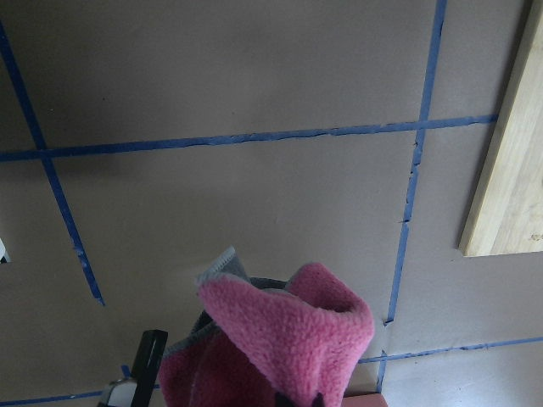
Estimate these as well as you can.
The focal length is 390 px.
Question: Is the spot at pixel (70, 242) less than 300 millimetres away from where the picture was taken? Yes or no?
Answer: no

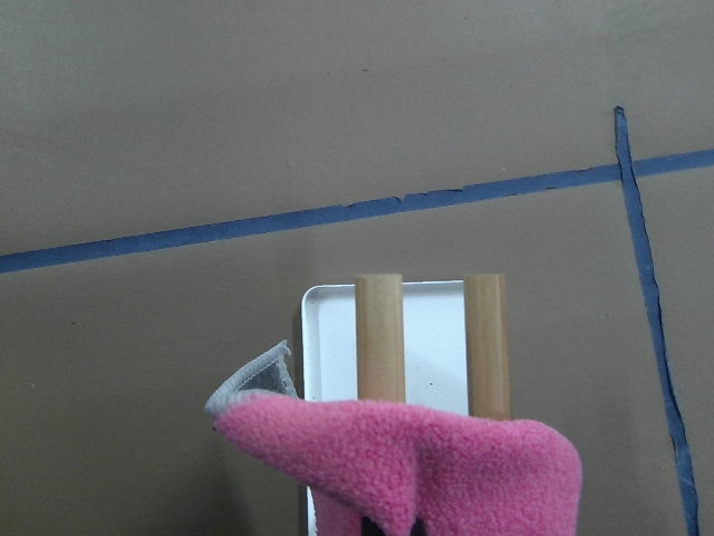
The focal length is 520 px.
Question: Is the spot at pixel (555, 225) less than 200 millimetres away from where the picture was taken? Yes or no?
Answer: no

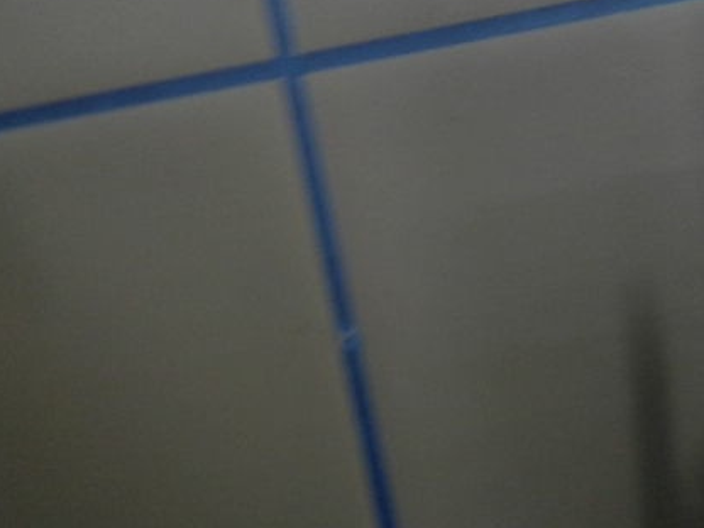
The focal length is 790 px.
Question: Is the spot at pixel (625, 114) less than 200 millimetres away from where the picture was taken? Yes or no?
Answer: no

